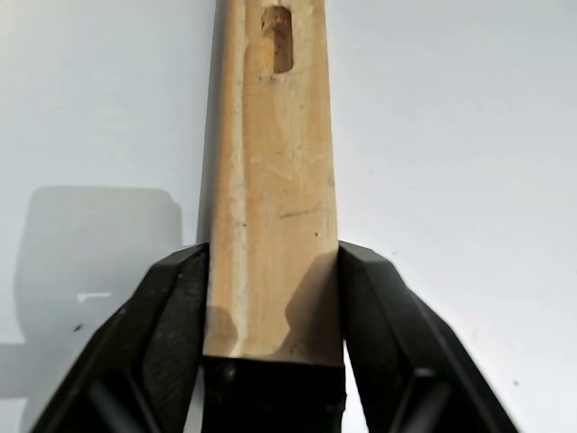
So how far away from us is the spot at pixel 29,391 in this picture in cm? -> 8.7
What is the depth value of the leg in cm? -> 9.5
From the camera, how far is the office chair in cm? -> no office chair in view
